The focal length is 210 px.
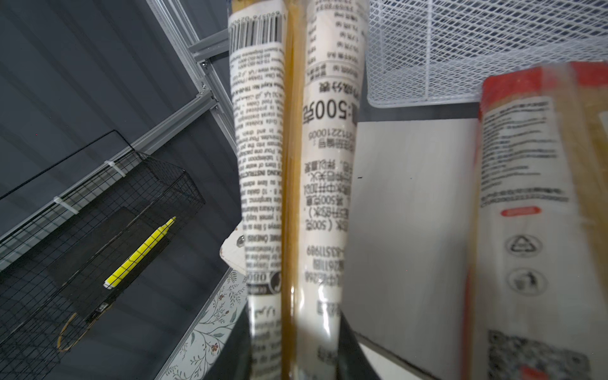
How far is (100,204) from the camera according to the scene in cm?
39.3

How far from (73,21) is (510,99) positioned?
1.946ft

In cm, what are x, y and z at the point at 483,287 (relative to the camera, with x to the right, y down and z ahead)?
(8.4, 4.2, 9.4)

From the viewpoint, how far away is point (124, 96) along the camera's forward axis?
420 mm

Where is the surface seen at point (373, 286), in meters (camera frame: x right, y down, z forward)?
(0.048, 0.057, 0.127)

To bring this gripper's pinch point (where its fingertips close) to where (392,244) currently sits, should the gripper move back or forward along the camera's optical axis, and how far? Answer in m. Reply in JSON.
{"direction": "forward", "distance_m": 0.046}

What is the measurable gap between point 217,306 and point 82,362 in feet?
0.838

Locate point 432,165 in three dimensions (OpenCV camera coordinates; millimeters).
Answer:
(114, -15, 173)

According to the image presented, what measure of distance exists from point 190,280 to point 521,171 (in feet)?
2.162

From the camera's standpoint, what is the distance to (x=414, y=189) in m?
0.164

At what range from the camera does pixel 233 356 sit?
56mm

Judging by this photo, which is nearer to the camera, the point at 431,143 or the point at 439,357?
the point at 439,357

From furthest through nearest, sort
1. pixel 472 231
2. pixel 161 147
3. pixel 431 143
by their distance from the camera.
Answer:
pixel 161 147 → pixel 431 143 → pixel 472 231

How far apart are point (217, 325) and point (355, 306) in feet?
1.687

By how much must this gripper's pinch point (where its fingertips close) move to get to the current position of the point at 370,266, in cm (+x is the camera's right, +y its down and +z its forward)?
(5.0, -0.2, 4.1)

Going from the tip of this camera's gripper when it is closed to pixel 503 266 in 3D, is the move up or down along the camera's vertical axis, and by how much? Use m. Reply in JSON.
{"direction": "up", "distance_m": 0.018}

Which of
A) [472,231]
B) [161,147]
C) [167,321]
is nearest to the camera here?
[472,231]

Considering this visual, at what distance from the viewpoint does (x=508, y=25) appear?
16.6cm

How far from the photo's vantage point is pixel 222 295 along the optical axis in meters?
0.565

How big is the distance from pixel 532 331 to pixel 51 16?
608 millimetres

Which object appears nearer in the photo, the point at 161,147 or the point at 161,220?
the point at 161,220

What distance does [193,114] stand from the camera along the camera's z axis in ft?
1.707

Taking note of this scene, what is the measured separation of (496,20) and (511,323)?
207 millimetres

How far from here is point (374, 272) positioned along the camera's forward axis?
13.2 cm

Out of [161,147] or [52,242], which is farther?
[161,147]

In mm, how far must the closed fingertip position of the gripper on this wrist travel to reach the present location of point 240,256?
96

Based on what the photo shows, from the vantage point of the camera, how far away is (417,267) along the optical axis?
0.412 feet
